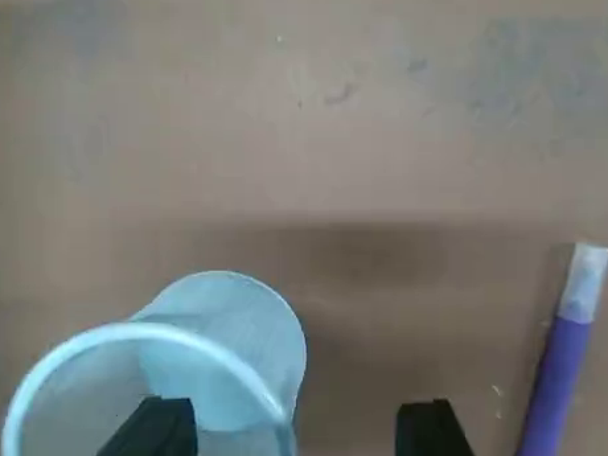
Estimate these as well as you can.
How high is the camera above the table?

Roughly 23.7cm

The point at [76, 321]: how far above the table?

Roughly 0.0cm

